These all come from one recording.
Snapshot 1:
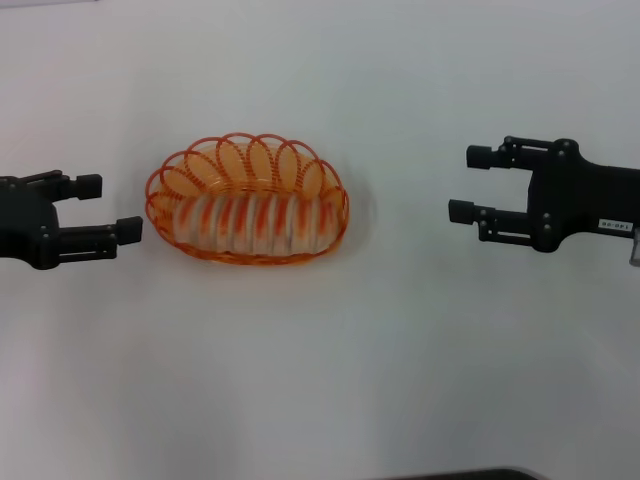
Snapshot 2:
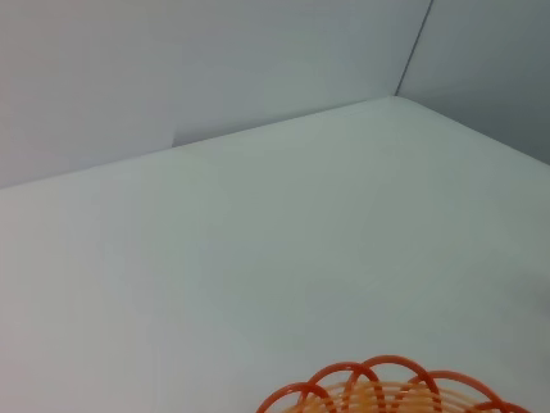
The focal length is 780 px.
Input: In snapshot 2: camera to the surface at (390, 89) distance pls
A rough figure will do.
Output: 87cm.
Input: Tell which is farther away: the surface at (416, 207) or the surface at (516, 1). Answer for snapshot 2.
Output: The surface at (516, 1).
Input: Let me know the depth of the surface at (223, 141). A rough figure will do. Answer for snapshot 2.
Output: 64cm.
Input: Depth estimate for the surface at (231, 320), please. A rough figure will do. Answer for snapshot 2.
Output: 43cm.
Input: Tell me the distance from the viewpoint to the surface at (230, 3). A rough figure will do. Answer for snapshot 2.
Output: 56cm.
